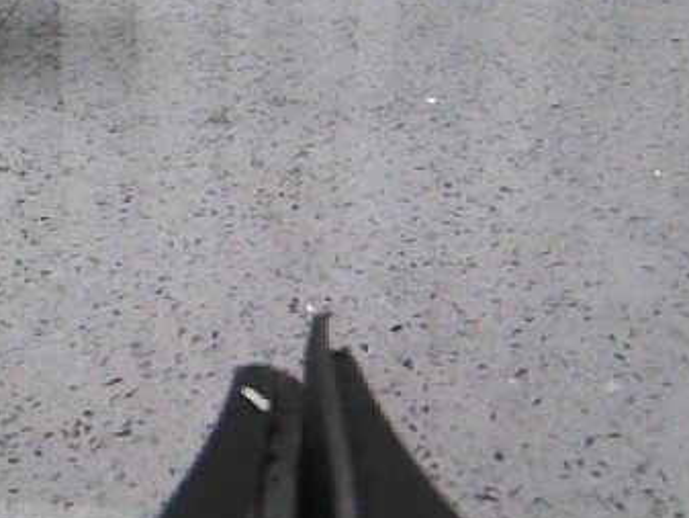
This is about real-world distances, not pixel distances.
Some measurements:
Length of the straight line joining the point at (x=109, y=19) and the point at (x=483, y=230)? Reply in plain English.
~6.7 inches
For the log: distance between the point at (x=673, y=353) and the point at (x=438, y=187)? Reply in plain English.
Roughly 3.0 inches.
what depth is the point at (x=673, y=353) at
Reply in plain English.
I'd say 8.8 inches.
